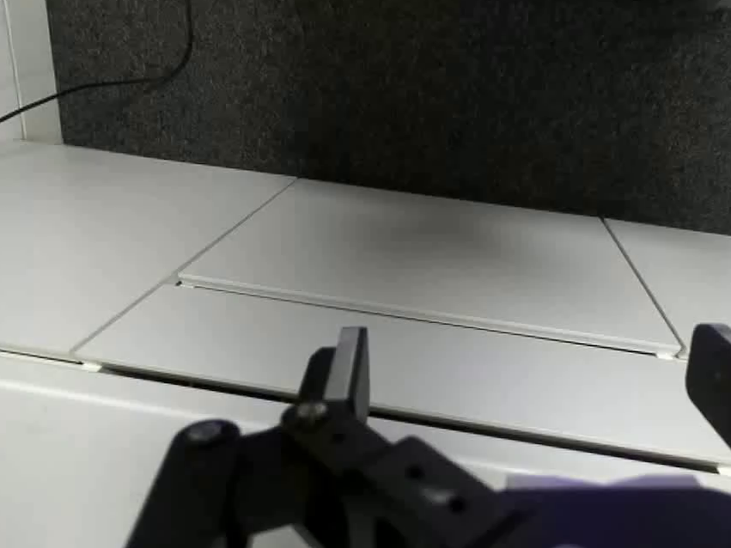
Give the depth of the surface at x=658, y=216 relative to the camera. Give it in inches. It's 44.7 in away.
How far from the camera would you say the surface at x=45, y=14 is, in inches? 50.9 in from the camera.
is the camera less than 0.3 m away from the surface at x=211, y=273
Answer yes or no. No
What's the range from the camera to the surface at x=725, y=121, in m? Roughly 1.053 m from the viewpoint.
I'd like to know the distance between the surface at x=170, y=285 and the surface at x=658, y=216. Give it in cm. Roughly 92.8 cm in a straight line.
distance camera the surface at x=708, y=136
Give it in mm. Roughly 1068 mm from the viewpoint.
